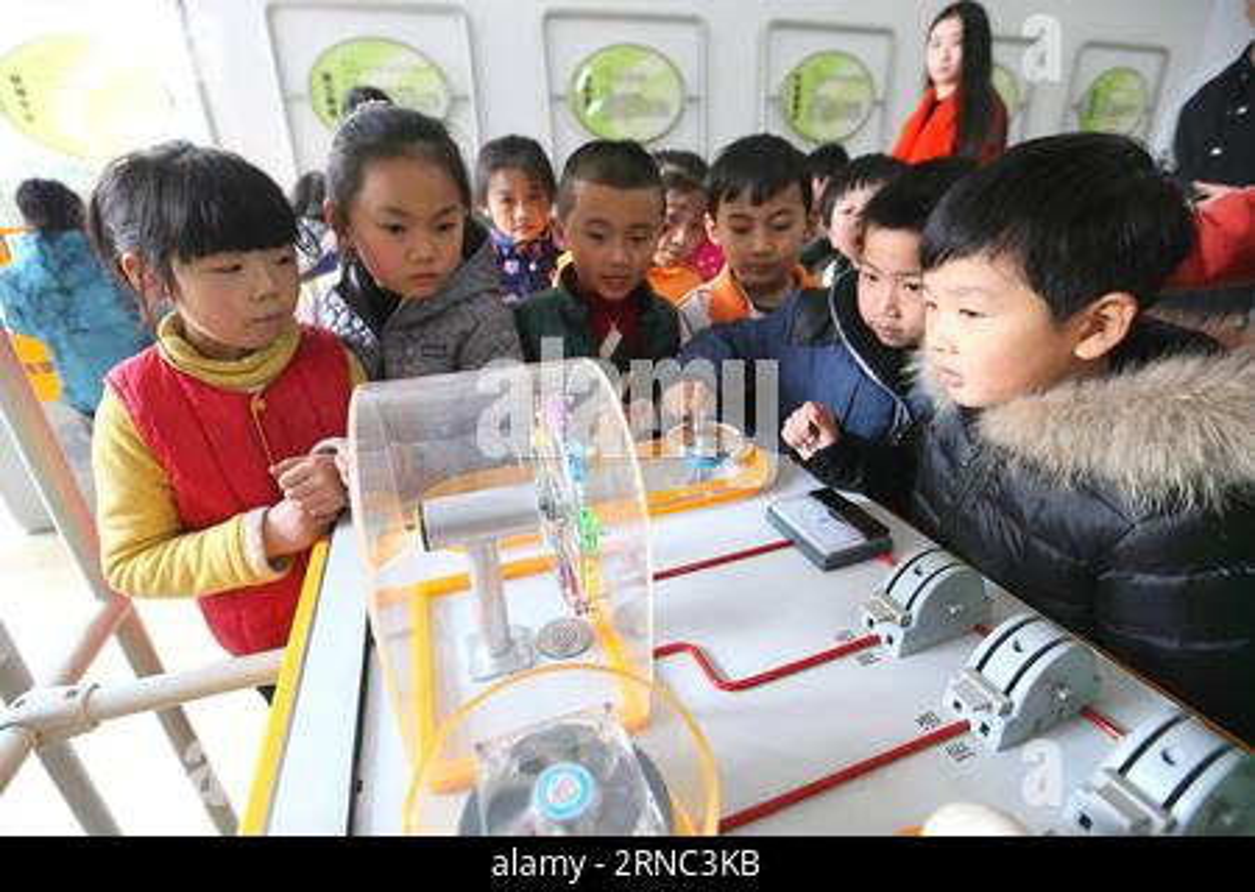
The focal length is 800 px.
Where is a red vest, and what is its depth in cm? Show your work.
Position in the image: (238, 461)
Opposite edges: (232, 391), (246, 650)
Span in pixels = √((246 - 232)² + (650 - 391)²) = 259 px
Real span ≈ 29.0 cm
Depth = focal length × real span / span in pixels = 800 × 29.0 / 259 = 89.6 cm
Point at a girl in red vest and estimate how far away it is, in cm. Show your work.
Position in the image: (213, 394)
Opposite edges: (185, 143), (235, 650)
Span in pixels = √((235 - 185)² + (650 - 143)²) = 509 px
Real span ≈ 54.3 cm
Depth = focal length × real span / span in pixels = 800 × 54.3 / 509 = 85.3 cm
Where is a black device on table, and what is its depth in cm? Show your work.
Position in the image: (829, 528)
Opposite edges: (768, 508), (891, 547)
Span in pixels = √((891 - 768)² + (547 - 508)²) = 129 px
Real span ≈ 12.5 cm
Depth = focal length × real span / span in pixels = 800 × 12.5 / 129 = 77.5 cm
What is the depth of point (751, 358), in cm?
123.6
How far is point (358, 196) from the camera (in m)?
0.974
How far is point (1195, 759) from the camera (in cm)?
47.8
